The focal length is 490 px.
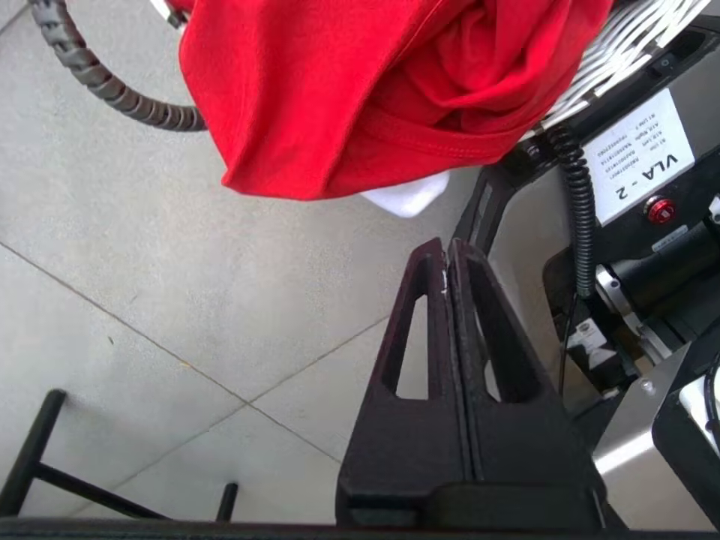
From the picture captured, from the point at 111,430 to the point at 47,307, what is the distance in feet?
0.943

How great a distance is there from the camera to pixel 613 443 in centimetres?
32.3

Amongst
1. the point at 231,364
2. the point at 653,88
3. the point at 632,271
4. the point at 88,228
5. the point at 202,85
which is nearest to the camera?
the point at 202,85

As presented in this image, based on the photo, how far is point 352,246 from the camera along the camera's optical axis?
73.2 cm

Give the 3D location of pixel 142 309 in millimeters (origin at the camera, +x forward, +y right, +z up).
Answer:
(758, -324, -58)

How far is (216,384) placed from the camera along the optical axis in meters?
0.869

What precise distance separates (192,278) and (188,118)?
20.35 inches

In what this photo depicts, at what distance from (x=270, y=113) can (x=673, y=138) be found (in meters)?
0.366

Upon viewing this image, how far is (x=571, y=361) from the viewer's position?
55.8 centimetres

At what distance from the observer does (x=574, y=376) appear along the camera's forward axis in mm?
569

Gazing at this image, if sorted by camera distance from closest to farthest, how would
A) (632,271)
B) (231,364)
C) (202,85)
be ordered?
(202,85) → (632,271) → (231,364)

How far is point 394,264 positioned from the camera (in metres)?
0.758

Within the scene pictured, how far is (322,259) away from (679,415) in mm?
520

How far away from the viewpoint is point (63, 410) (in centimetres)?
86.2

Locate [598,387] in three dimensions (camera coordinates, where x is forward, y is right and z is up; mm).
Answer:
(616, 313, -154)

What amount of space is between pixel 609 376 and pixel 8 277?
0.832 m

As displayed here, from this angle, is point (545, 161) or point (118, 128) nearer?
point (545, 161)

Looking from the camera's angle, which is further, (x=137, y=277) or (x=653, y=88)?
(x=137, y=277)

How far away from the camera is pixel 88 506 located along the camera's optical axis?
102.3cm

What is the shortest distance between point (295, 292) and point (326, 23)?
0.603 metres

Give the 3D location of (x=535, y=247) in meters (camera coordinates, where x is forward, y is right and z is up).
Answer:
(0.457, 0.168, 0.022)

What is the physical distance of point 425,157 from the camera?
239 millimetres
